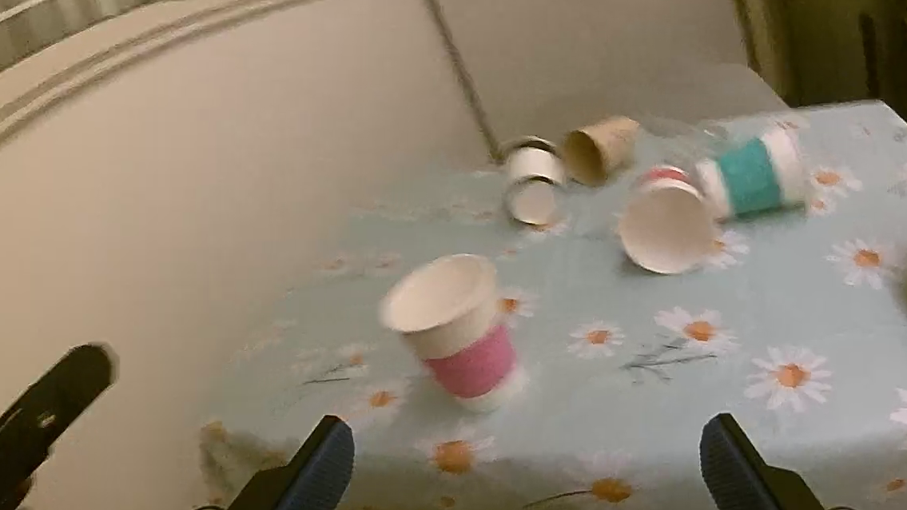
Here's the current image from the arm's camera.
<question>Which way in the image would the red-banded paper cup at column 664, row 229 need to slide to cover the pink-banded paper cup at column 442, row 308, left or right?</question>
<answer>left</answer>
<question>Sweeping your eyes left to right across the picture, which one do you see second, the pink-banded paper cup at column 442, row 308 or the red-banded paper cup at column 664, row 229?</question>
<answer>the red-banded paper cup</answer>
<question>Would the NumPy slice img[:, :img.shape[1] // 2] include the teal-banded cup at column 757, row 175?</question>
<answer>no</answer>
